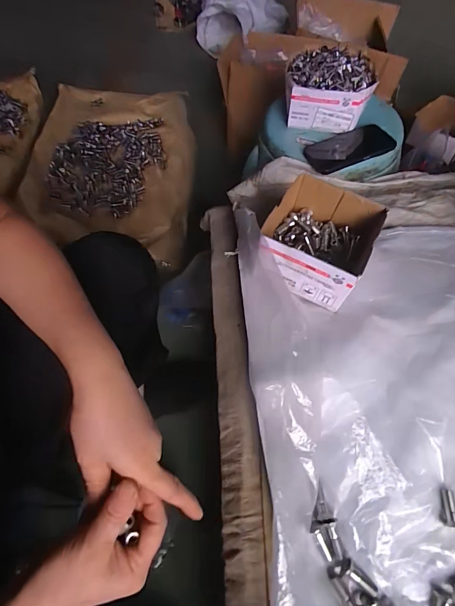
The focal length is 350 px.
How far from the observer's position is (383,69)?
3.353ft

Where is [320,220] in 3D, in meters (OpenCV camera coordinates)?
(0.144, -0.128, 0.544)

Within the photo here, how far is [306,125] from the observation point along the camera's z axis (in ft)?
2.304

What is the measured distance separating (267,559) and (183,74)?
80.27 inches

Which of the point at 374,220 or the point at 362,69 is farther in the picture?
the point at 362,69

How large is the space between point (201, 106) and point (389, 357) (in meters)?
1.856

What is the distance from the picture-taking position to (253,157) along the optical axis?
78.7 centimetres

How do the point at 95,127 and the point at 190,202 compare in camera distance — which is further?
the point at 95,127

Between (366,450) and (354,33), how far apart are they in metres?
1.412

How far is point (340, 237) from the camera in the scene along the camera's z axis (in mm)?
517

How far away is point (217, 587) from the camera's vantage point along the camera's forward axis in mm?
613

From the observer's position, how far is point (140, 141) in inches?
47.86

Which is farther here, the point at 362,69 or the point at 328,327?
the point at 362,69

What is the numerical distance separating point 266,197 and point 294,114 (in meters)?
0.206

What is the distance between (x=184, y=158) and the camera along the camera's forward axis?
3.797ft

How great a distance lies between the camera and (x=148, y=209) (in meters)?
1.048

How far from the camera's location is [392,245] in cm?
52.8

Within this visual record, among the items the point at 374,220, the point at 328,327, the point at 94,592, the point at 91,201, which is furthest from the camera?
the point at 91,201

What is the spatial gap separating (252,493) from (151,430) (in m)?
0.181

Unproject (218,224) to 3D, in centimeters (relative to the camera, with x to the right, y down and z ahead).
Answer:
(-1.6, -13.6, 61.0)

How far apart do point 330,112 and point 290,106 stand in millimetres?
77

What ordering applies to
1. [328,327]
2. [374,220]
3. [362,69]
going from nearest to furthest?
1. [328,327]
2. [374,220]
3. [362,69]

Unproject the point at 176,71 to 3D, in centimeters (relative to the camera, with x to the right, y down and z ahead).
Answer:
(-26.2, -118.0, 180.1)
